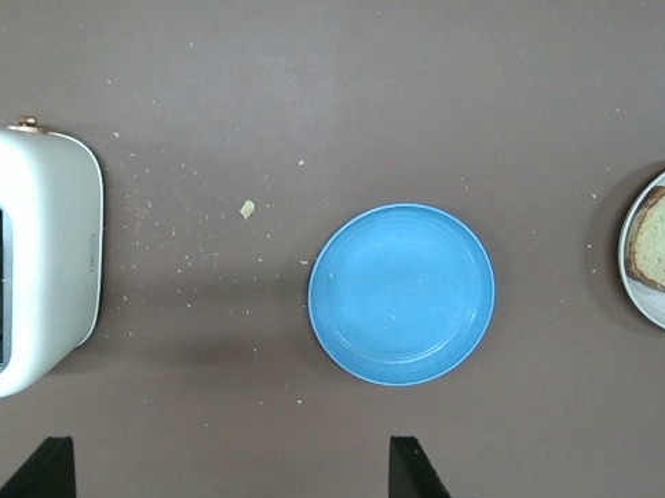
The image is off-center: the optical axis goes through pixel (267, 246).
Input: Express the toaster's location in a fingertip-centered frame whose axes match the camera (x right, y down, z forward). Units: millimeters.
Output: (-180, -107, 244)
